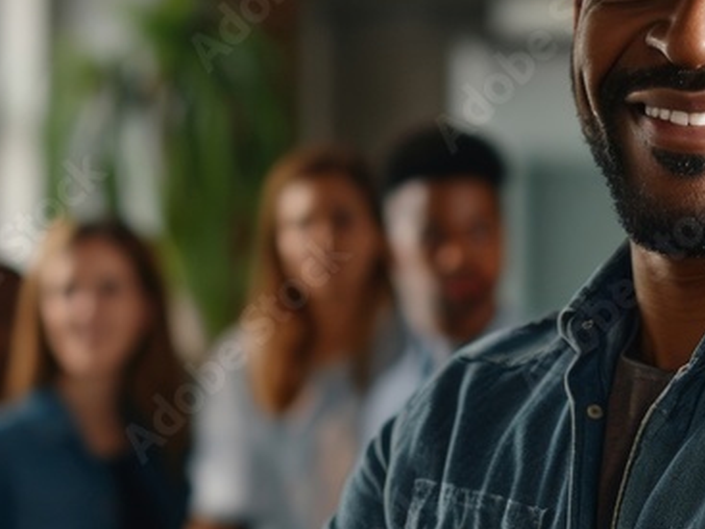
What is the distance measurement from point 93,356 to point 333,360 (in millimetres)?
451

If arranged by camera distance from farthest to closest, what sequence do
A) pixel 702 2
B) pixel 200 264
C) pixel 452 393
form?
pixel 200 264 > pixel 452 393 > pixel 702 2

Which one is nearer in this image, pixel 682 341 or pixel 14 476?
pixel 682 341

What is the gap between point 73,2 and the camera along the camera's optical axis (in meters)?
6.15

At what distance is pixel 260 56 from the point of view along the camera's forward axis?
5.65m

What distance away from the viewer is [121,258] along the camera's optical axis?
3.50 m

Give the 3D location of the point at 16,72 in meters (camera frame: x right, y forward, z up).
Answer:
(-1.10, 6.12, 0.63)

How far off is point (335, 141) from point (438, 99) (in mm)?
377

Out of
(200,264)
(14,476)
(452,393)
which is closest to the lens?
(452,393)

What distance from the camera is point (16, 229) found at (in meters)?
6.01

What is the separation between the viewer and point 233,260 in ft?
18.1

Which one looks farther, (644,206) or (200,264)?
(200,264)

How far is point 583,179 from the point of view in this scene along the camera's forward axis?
233 inches

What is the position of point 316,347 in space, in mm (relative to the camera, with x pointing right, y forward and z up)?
(-69, 3538, -157)

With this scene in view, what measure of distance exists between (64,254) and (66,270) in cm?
3

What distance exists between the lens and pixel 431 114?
6.10 metres

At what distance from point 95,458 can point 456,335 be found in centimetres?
68

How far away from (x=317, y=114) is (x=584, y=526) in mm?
4885

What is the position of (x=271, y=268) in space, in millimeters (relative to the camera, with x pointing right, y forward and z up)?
(-156, 3609, -7)

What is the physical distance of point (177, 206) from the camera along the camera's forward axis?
546cm

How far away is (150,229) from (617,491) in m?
4.64

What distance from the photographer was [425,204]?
3406mm

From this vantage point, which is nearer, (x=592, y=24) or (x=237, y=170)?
(x=592, y=24)
